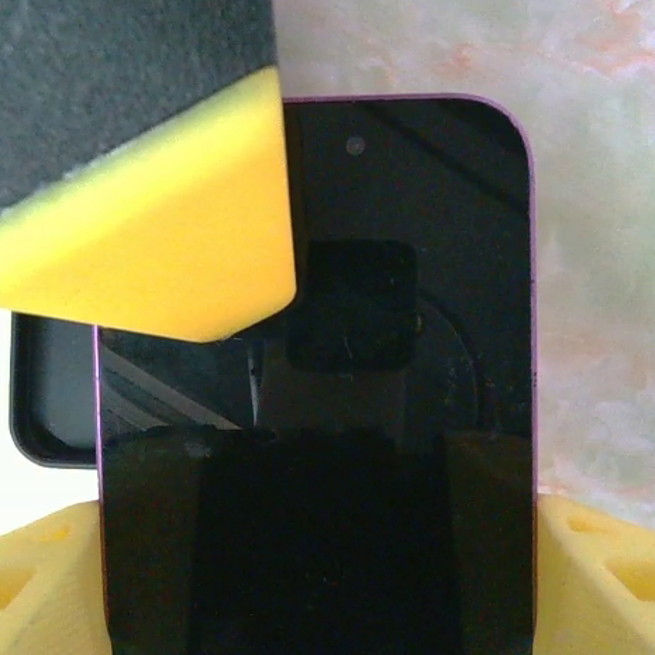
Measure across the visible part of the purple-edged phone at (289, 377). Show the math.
Real span ≈ 6.8 cm
Edge pixels: (97, 377), (531, 377)
Apparent span = 531 − 97 = 434 px
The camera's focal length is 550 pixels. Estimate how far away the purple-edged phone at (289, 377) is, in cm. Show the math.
Distance = focal length × real span / apparent span = 550 × 6.8 / 434 = 8.6 cm
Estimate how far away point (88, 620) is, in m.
0.06
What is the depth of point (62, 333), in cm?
16.6
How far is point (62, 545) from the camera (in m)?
0.08
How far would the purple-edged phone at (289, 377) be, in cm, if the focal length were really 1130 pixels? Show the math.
Distance = focal length × real span / apparent span = 1130 × 6.8 / 434 = 17.7 cm
